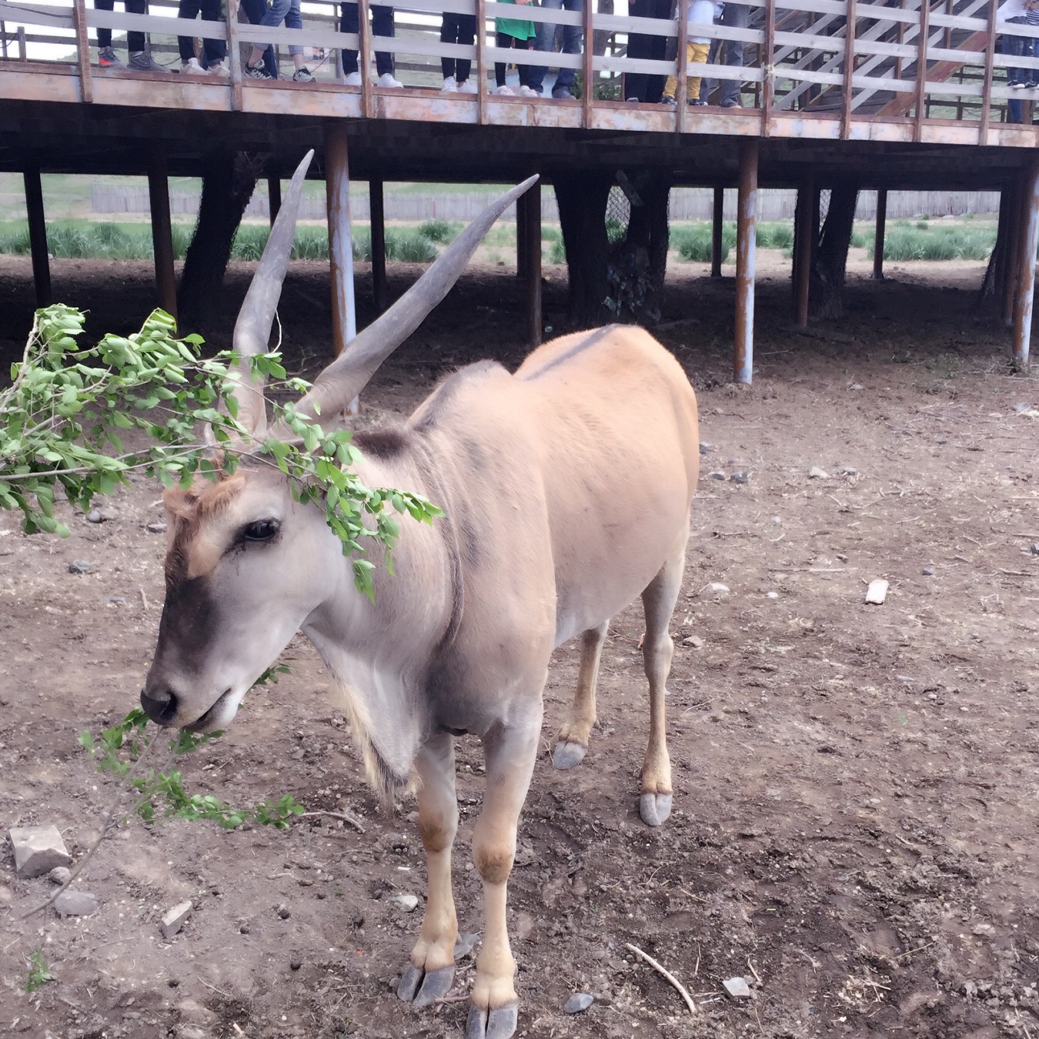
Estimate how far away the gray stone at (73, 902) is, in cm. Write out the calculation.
Edges: (53, 903), (97, 901)
Actual size: about 11.6 cm
Apparent size = sqrt((97 - 53)^2 + (903 - 901)^2) = 44 px
Focal length: about 1080 px
Distance = focal length * actual size / apparent size = 1080 * 11.6 / 44 = 284.7 cm
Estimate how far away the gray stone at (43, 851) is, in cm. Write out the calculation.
Edges: (15, 865), (69, 855)
Actual size: about 15.3 cm
Apparent size = sqrt((69 - 15)^2 + (865 - 855)^2) = 55 px
Distance = focal length * actual size / apparent size = 1080 * 15.3 / 55 = 300.4 cm
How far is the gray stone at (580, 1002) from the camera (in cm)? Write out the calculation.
Edges: (563, 1008), (594, 998)
Actual size: about 8.2 cm
Apparent size = sqrt((594 - 563)^2 + (1008 - 998)^2) = 33 px
Distance = focal length * actual size / apparent size = 1080 * 8.2 / 33 = 268.4 cm
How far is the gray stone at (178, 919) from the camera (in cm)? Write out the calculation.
Edges: (191, 902), (161, 933)
Actual size: about 11.5 cm
Apparent size = sqrt((191 - 161)^2 + (933 - 902)^2) = 43 px
Distance = focal length * actual size / apparent size = 1080 * 11.5 / 43 = 288.8 cm
